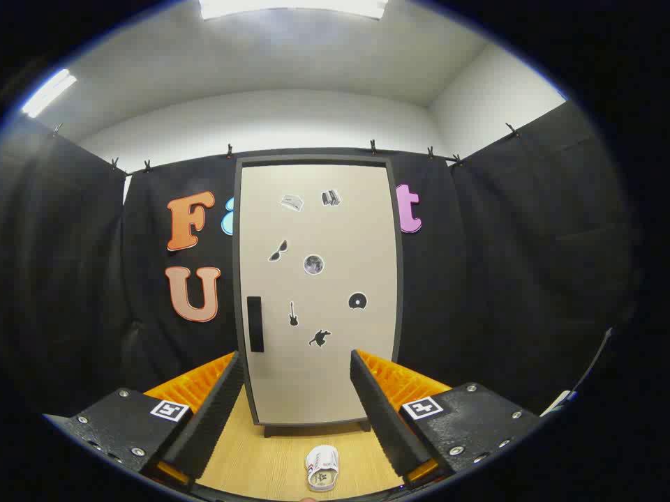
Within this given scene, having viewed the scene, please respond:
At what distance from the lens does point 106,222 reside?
0.671 meters

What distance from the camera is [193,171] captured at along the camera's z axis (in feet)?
3.086

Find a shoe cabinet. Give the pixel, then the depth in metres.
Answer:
[318, 292], 0.461 metres

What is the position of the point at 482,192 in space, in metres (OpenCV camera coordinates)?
(0.843, -0.375, 1.050)

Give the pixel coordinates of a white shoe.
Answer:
[322,468]

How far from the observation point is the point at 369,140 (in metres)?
1.256

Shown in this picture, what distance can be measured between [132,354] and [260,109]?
5.817 ft

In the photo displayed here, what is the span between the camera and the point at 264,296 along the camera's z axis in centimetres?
44.4

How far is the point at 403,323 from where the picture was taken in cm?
105.9

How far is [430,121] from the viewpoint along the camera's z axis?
1423mm

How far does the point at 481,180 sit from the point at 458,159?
0.262 meters

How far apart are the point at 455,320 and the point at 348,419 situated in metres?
0.886

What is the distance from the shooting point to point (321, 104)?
1.244 meters

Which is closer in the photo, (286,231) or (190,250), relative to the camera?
(286,231)

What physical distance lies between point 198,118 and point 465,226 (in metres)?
1.809

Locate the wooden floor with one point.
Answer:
(265,460)

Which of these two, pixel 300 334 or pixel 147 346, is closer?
pixel 300 334

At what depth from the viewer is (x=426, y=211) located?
1.158m

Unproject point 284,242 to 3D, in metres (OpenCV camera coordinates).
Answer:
(-0.102, -0.019, 0.457)

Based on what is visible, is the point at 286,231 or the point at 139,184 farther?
the point at 139,184

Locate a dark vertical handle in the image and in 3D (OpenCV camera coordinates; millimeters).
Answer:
(255, 323), at (-160, 174, 430)
